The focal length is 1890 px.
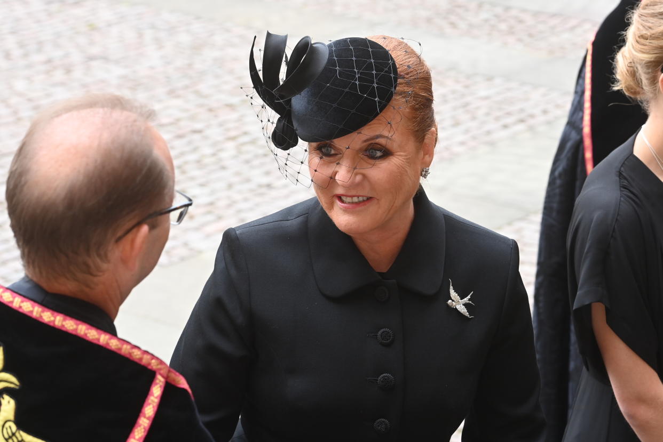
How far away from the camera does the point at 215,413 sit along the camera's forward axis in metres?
4.82

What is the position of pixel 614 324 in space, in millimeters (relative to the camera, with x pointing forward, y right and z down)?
(5219, 780, 286)

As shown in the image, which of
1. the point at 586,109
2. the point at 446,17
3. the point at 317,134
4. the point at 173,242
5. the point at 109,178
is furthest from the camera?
the point at 446,17

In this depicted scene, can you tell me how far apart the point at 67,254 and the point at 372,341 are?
5.43 ft

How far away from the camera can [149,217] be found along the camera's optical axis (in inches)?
140

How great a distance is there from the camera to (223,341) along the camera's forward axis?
4770 millimetres

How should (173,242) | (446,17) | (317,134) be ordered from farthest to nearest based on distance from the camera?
(446,17)
(173,242)
(317,134)

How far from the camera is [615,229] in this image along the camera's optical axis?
5.19 metres

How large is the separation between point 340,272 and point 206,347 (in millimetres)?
449

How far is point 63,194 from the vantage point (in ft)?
10.8

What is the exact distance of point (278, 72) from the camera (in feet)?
15.7

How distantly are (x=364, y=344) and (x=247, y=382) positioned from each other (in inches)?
12.8

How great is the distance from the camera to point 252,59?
4824mm

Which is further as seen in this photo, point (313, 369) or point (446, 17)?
point (446, 17)

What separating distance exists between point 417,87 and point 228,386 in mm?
903

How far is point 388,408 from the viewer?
487 centimetres

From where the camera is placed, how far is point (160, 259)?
1229cm

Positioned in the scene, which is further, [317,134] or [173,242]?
[173,242]

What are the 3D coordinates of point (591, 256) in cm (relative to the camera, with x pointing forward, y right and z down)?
(523, 72, 10)

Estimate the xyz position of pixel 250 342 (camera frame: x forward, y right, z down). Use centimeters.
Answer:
(486, -21, 31)

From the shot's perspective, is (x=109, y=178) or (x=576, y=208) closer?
(x=109, y=178)

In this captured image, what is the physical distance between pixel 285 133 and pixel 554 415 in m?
2.64

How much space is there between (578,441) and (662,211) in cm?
94
